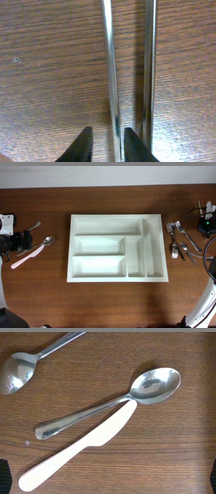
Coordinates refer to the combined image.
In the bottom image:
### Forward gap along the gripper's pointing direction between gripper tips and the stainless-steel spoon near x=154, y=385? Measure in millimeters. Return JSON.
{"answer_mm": 184}

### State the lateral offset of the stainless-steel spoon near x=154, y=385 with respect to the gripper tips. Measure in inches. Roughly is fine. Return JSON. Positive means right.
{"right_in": 2}

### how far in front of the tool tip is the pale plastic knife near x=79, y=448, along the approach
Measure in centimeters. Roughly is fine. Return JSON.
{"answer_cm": 14}

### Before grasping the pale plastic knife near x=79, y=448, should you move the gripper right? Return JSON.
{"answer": false}

